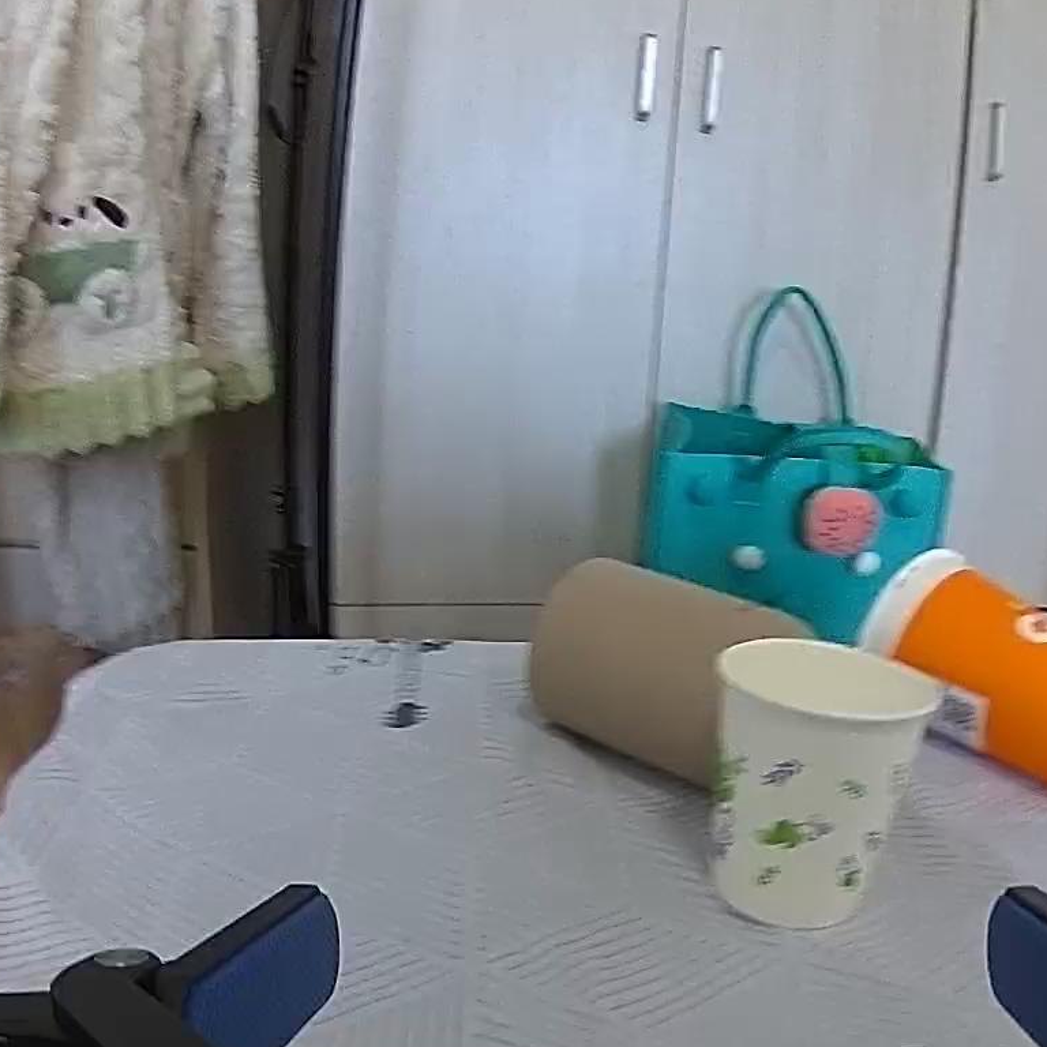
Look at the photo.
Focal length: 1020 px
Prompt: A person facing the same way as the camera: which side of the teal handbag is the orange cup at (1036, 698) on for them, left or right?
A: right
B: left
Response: A

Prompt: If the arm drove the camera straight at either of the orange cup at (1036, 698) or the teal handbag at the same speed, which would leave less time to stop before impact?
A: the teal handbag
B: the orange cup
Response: B

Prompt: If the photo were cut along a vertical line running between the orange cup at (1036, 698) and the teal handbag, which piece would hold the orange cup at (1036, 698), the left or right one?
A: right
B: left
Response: A

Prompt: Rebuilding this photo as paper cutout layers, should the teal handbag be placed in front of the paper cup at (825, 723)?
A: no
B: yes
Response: A

